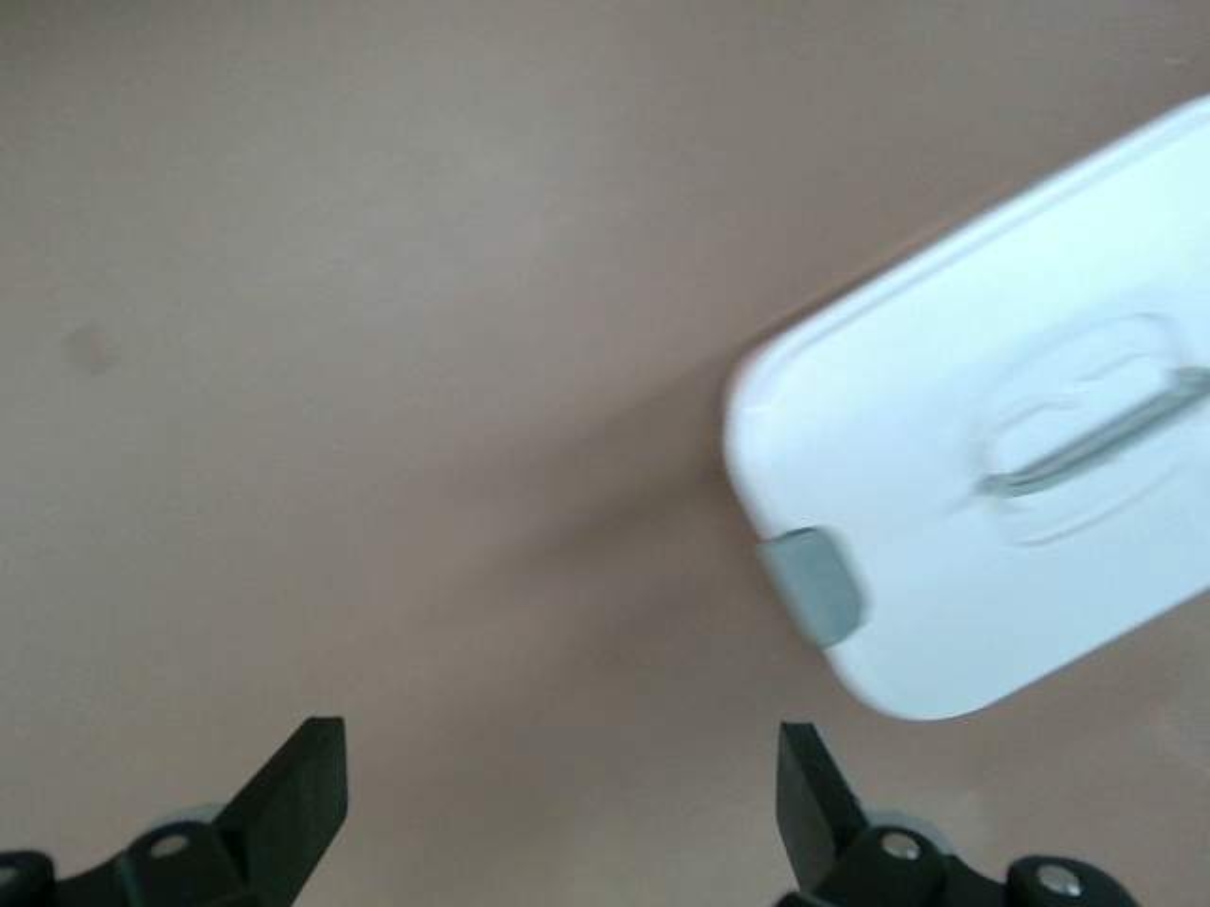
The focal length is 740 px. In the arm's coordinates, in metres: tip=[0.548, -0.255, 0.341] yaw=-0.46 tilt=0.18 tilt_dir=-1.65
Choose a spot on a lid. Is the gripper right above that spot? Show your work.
Lid: at (968, 452)
Going straight down, the gripper lands at: (561, 428)
Error right in the image ≈ 0.206 m
Error up in the image ≈ 0.010 m (as if seen from straight overhead; perspective puts the point's pixel below the landing spot)
Image right, in the arm's axes = (cos(yaw), sin(yaw)) = (cos(-0.46), sin(-0.46)) = (0.896, -0.444)
Image up, in the arm's axes = (-sin(yaw), cos(yaw)) = (0.444, 0.896)
Move = error right × image right + error up × image up = 0.206 × (0.896, -0.444) + 0.010 × (0.444, 0.896) = (0.189, -0.083) m
Goal = tip + move = (0.548, -0.255) + (0.189, -0.083) = (0.737, -0.338) m
Length of the move = √(0.189² + (-0.083)²) = 0.206 m
Lined up (within 0.02 m)? 0.206 ≥ 0.02, so no
